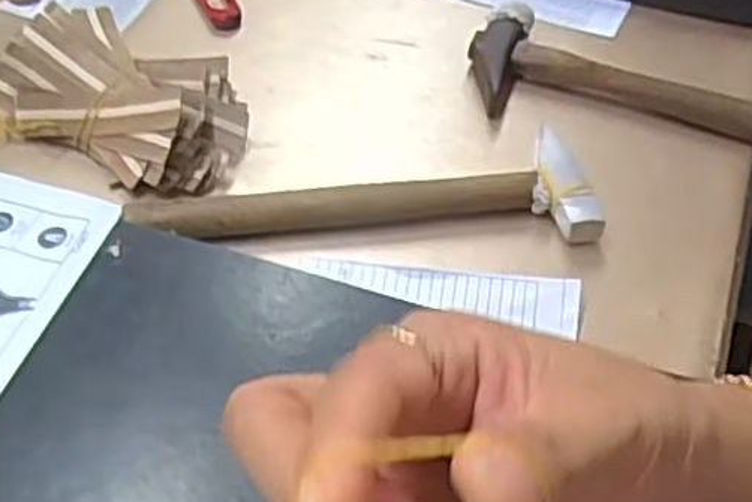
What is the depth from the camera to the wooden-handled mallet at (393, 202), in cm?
51.2
